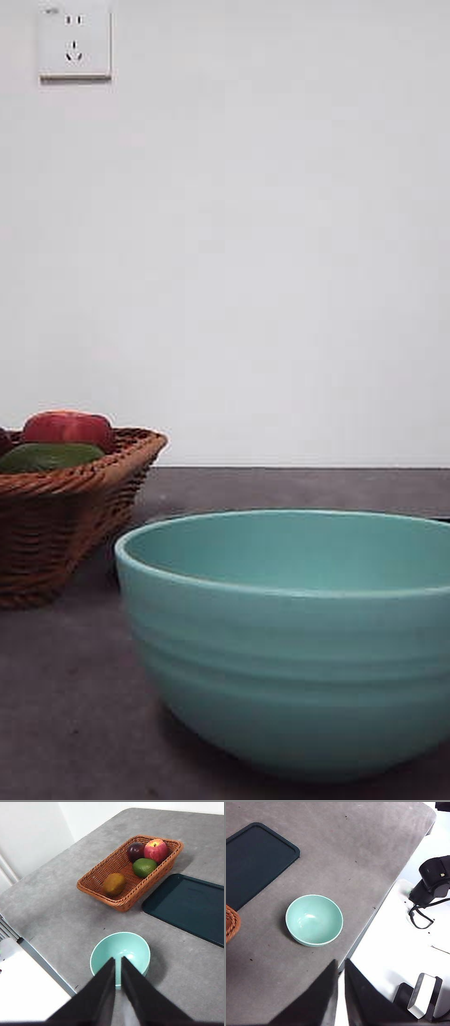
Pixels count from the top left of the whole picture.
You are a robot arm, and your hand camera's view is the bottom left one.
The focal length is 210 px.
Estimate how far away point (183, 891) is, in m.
0.553
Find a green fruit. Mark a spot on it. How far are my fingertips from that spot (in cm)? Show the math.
Where the fingertips would meet: at (118, 964), depth ≈ 12.3 cm
Green fruit: at (145, 867), depth ≈ 57.9 cm
Ahead = object depth - fingertip depth = 57.9 - 12.3 = 45.6 cm
Right of the fingertips ≈ 7.6 cm
Down from the fingertips ≈ -15.7 cm
Straight-line distance = √(ahead² + right² + down²) = √(45.6² + 7.6² + (-15.7)²) = 48.8 cm
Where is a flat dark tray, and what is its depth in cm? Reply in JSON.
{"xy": [206, 911], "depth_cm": 48.7}
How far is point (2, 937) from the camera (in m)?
1.593
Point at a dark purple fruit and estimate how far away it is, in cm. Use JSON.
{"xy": [136, 851], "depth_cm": 63.1}
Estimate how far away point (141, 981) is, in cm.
9.1
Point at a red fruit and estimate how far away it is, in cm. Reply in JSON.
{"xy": [156, 850], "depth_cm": 58.7}
